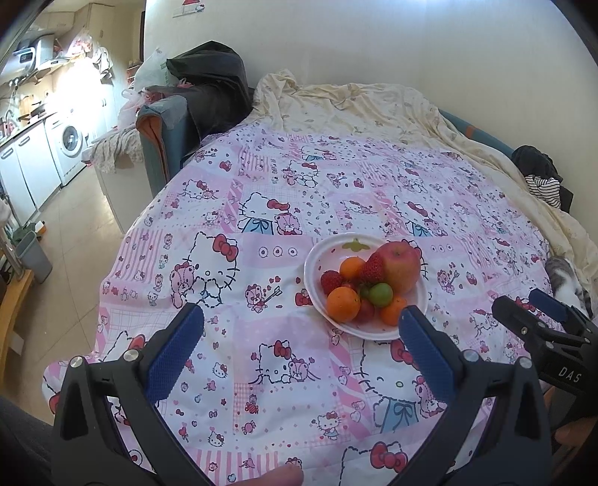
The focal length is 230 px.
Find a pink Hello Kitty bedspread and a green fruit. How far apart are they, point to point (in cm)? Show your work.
Pink Hello Kitty bedspread: at (273, 387), depth ~ 21.0 cm
Green fruit: at (381, 294), depth ~ 28.0 cm
Gap across the image ~ 16.0 cm
Depth gap = 28.0 - 21.0 = 7.0 cm
Total distance = sqrt(gap across the image**2 + depth gap**2) = sqrt(16.0**2 + 7.0**2) = 17.5 cm
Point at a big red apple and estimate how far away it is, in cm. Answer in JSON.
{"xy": [401, 264], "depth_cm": 29.6}
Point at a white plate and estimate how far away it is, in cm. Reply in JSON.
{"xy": [329, 254], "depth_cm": 37.1}
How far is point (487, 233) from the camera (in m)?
0.45
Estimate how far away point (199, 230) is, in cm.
33.7
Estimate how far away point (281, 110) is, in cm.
114.5
